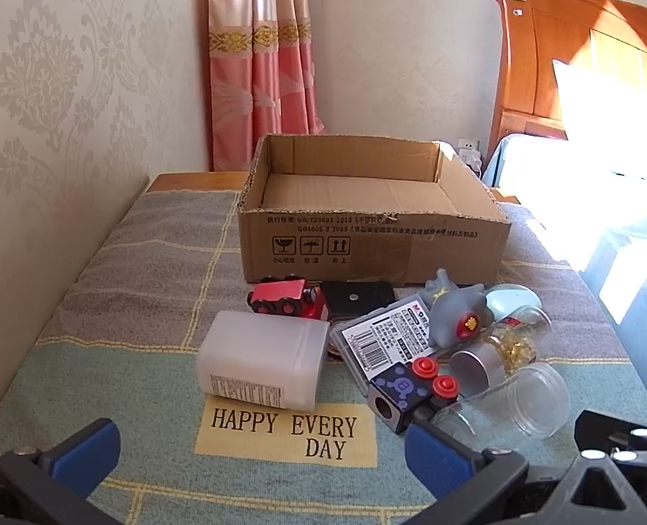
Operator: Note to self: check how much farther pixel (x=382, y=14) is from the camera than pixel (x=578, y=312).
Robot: 952 millimeters
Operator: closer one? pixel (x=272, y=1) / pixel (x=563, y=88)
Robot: pixel (x=272, y=1)
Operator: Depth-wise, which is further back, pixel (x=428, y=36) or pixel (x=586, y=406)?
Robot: pixel (x=428, y=36)
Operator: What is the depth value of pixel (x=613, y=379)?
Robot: 327 millimeters
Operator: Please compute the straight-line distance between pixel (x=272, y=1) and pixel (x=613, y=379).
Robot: 971 millimeters
